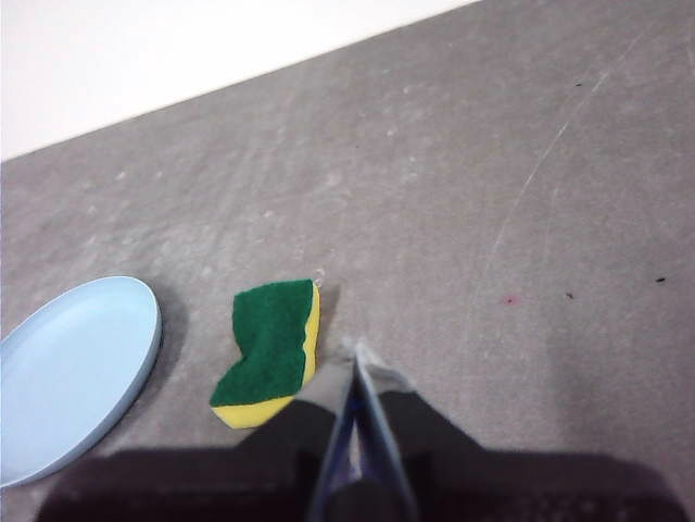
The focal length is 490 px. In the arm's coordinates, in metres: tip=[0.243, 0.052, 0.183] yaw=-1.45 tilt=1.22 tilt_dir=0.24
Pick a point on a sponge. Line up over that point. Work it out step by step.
Sponge: at (272, 346)
Where the gripper would land: below the picture
Offset right in the picture ≈ -0.105 m
Offset up in the picture ≈ 0.130 m
Picture right, in the arm's axes = (cos(yaw), sin(yaw)) = (cos(-1.45), sin(-1.45)) = (0.121, -0.993)
Picture up, in the arm's axes = (-sin(yaw), cos(yaw)) = (0.993, 0.121)
Move = offset right × picture right + offset up × picture up = -0.105 × (0.121, -0.993) + 0.130 × (0.993, 0.121) = (0.116, 0.120) m
Goal = tip + move = (0.243, 0.052) + (0.116, 0.120) = (0.359, 0.172) m
Length of the move = √(0.116² + 0.120²) = 0.167 m
Lined up to begin with (within 0.02 m)? 0.167 ≥ 0.02, so no
